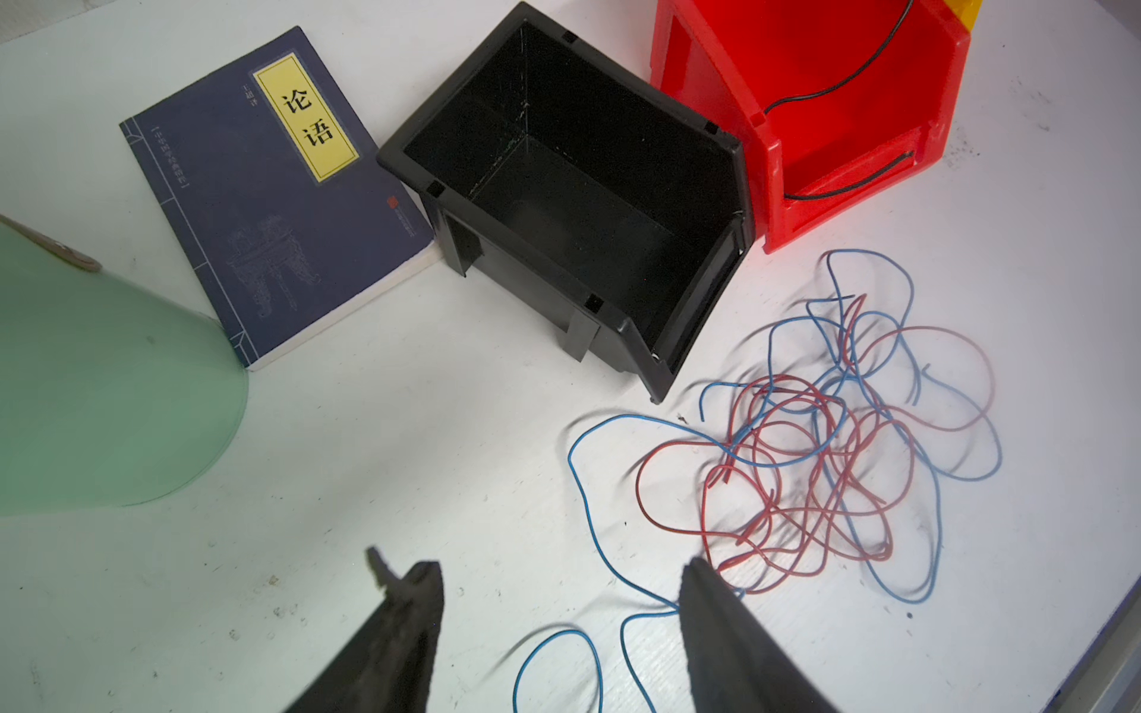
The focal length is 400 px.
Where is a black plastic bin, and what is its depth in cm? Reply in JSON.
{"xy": [584, 189], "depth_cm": 27.7}
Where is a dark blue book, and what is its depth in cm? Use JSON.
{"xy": [303, 231], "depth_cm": 24.5}
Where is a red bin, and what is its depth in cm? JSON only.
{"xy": [794, 33], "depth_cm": 28.1}
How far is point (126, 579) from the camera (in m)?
0.20
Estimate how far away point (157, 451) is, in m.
0.17
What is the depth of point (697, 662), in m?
0.09
